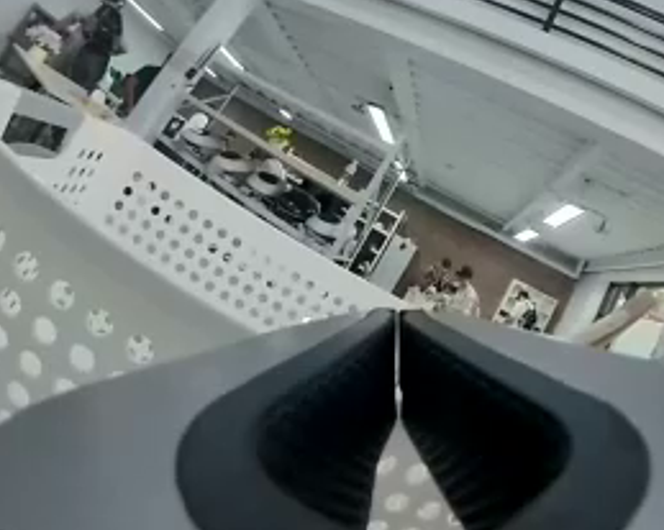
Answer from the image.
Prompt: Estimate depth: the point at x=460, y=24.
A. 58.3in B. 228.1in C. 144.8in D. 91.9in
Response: D. 91.9in

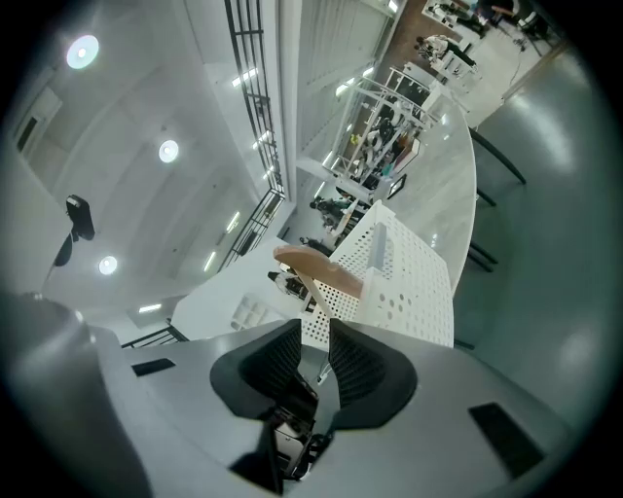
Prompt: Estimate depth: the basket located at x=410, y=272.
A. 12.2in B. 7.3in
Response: B. 7.3in

